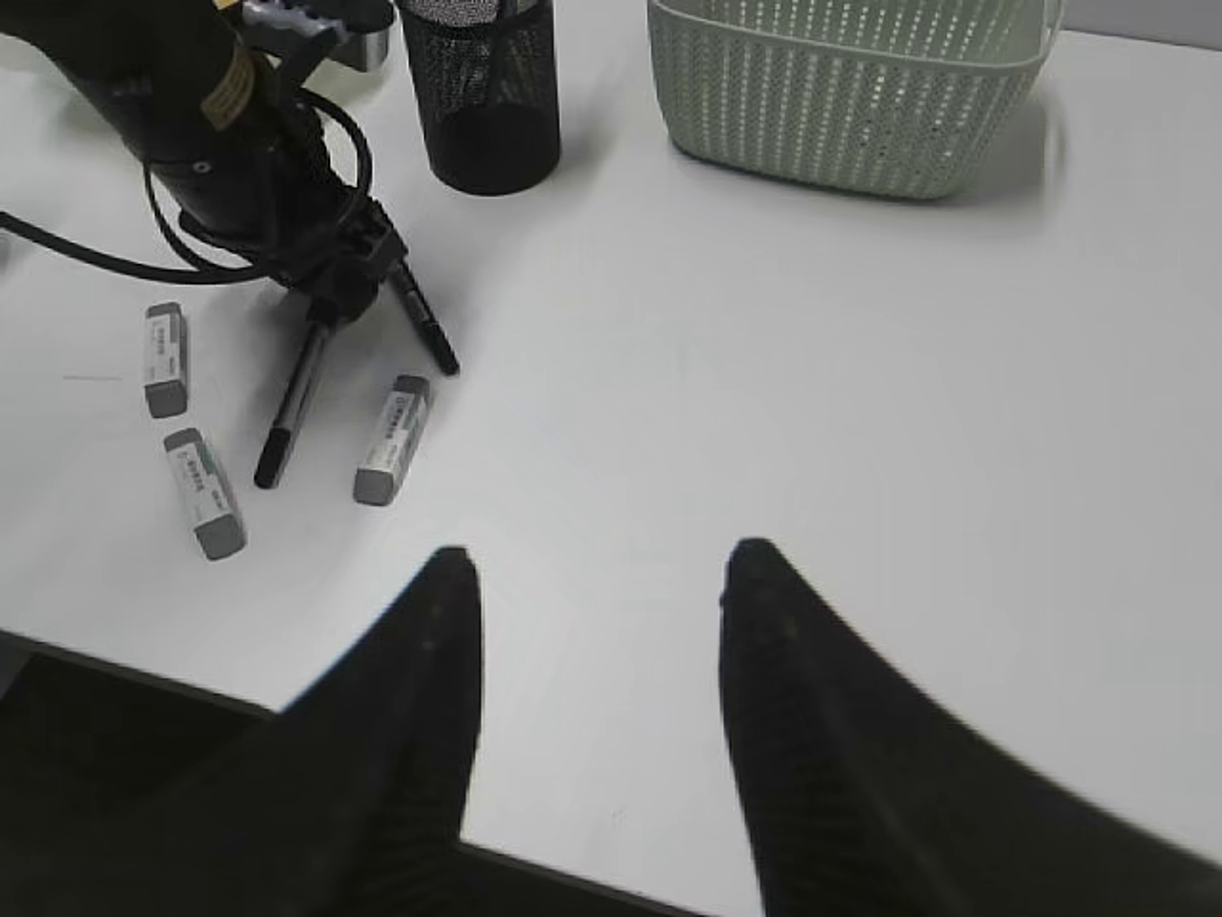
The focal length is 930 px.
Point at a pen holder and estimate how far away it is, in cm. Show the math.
Location: (482, 98)
Edges: (418, 100), (557, 91)
Apparent span = √((557 - 418)² + (100 - 91)²) = 139 px
Physical span ≈ 7.1 cm
Depth = focal length · physical span / apparent span = 930 · 7.1 / 139 = 47.5 cm
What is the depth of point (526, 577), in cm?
36.5
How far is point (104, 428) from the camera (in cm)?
41.1
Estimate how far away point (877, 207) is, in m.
0.497
